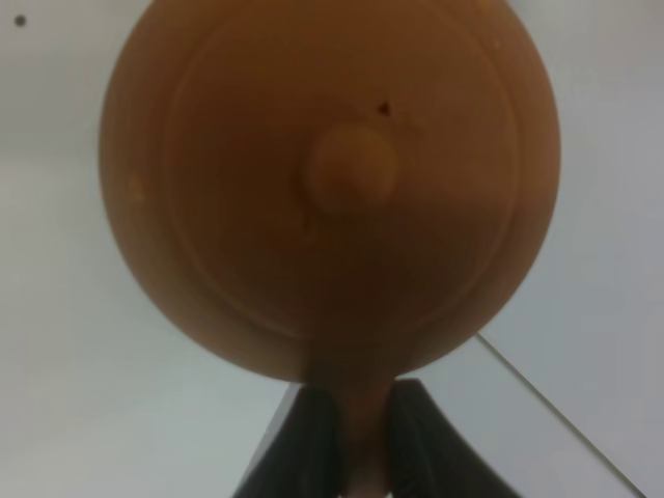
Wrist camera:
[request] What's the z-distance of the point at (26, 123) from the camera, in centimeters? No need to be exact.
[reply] ~18 centimeters
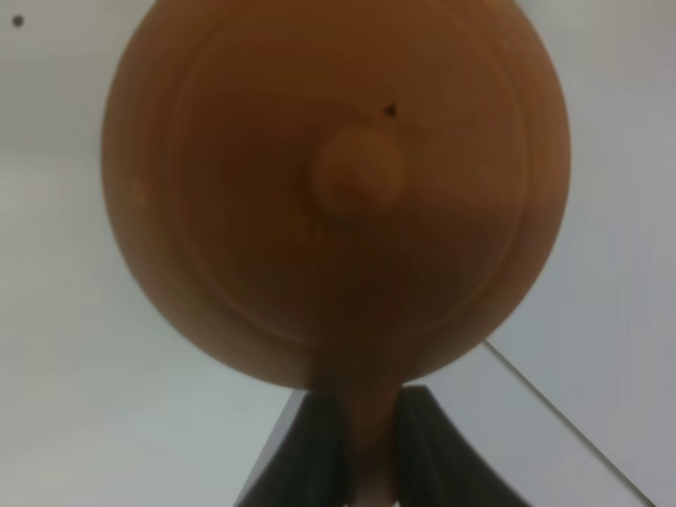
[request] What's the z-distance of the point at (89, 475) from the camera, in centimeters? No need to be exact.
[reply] ~34 centimeters
